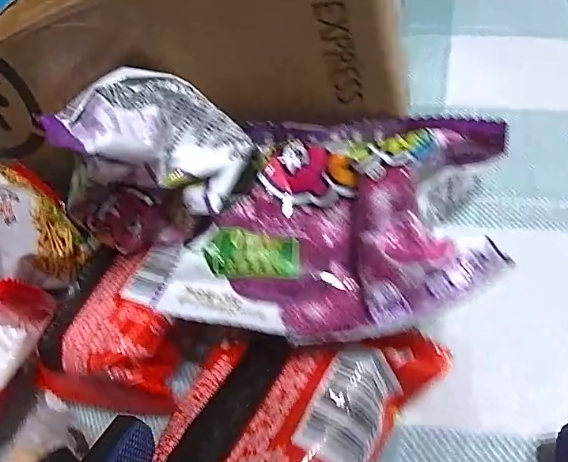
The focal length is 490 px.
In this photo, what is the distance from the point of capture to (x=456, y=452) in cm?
11.4

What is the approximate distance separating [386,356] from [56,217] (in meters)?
0.143

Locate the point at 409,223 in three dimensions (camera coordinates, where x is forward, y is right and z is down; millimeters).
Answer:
(117, 31, -2)

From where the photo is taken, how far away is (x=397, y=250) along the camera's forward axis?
11.3 cm

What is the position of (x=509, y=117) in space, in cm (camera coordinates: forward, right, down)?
(19.7, 9.9, -5.3)

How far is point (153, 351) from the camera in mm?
140

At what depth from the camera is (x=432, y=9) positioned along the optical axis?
29.2 cm

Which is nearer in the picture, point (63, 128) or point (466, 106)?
point (63, 128)

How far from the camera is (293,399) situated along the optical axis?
111 millimetres

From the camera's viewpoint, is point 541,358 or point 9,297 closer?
point 541,358

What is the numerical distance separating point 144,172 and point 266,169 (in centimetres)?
3.6

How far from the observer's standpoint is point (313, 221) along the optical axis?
131 millimetres

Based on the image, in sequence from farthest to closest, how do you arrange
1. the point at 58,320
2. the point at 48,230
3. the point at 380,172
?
the point at 48,230 > the point at 58,320 > the point at 380,172

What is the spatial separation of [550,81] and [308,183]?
0.157m

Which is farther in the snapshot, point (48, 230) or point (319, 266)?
point (48, 230)

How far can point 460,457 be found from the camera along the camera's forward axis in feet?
0.369

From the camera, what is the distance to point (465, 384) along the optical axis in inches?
4.96

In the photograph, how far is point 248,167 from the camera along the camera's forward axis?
0.149 metres

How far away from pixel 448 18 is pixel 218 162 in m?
0.211

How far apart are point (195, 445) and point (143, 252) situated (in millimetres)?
69

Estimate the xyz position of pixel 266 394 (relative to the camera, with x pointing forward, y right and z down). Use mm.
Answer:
(114, -5, 40)

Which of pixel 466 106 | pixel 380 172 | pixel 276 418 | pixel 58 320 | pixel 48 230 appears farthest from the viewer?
pixel 466 106
